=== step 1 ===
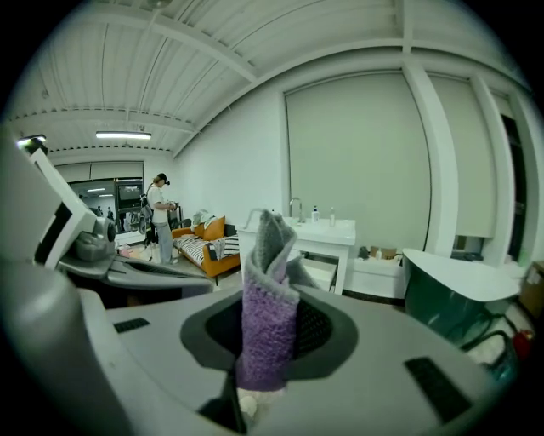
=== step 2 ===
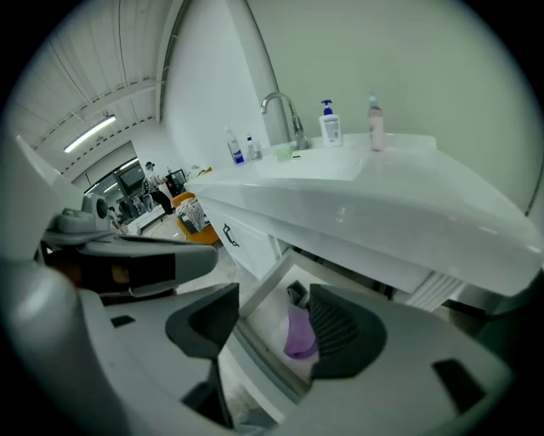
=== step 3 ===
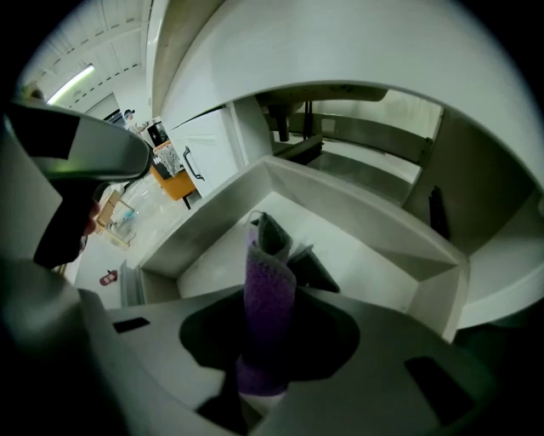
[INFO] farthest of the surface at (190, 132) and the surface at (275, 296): surface at (190, 132)
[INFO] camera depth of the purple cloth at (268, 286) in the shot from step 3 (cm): 7
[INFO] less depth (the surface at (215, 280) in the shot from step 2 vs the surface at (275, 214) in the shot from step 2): surface at (275, 214) in the shot from step 2
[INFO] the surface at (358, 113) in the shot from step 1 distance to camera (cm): 97
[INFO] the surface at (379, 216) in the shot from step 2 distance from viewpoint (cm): 7
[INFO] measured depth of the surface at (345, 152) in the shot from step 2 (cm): 37
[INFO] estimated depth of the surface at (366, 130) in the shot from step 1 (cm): 97
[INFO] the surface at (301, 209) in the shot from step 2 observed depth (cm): 12
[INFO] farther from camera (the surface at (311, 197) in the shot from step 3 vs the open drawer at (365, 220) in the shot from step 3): surface at (311, 197) in the shot from step 3
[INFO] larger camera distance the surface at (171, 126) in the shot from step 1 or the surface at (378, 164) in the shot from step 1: surface at (171, 126) in the shot from step 1
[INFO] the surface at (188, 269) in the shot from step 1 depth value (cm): 169
